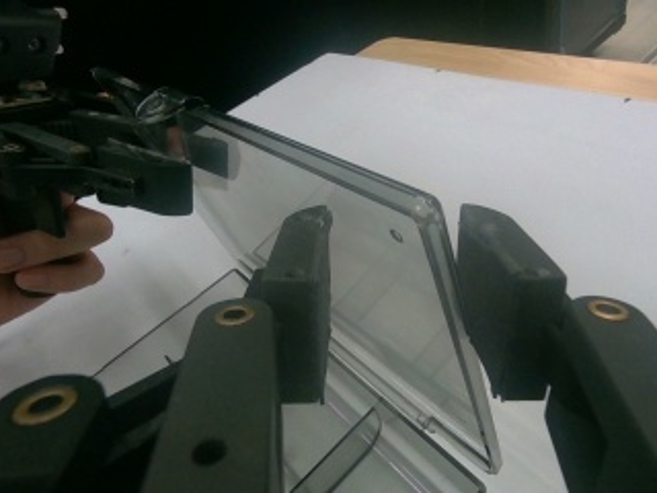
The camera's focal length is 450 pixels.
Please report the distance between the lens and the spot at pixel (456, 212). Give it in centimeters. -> 30.7 cm
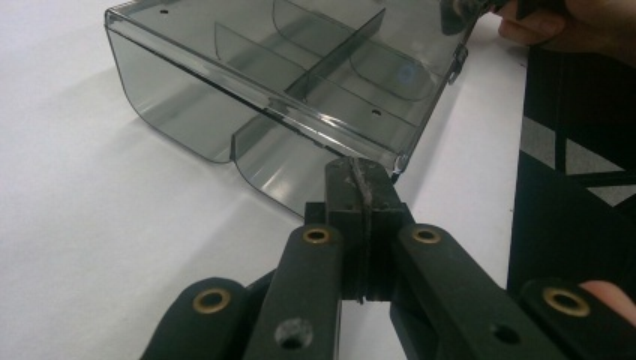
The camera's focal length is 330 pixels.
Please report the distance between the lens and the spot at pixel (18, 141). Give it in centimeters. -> 13.4 cm
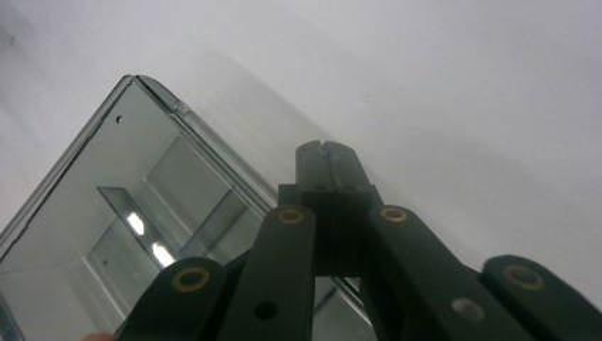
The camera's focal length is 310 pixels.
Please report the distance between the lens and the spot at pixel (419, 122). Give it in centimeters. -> 13.7 cm
